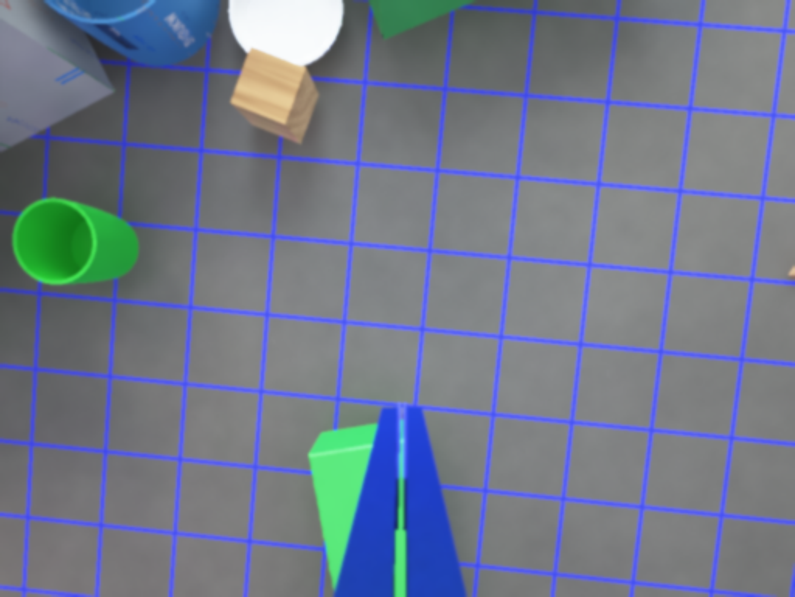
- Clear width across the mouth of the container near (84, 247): 3.4 centimetres
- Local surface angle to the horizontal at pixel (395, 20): 90°
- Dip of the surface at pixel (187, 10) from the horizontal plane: 86°
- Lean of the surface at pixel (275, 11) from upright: 90°
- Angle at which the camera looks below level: 87°
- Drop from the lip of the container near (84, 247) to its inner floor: 2.7 centimetres
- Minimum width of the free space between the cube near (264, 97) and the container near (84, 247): 7.7 centimetres
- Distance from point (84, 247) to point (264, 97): 11.8 centimetres
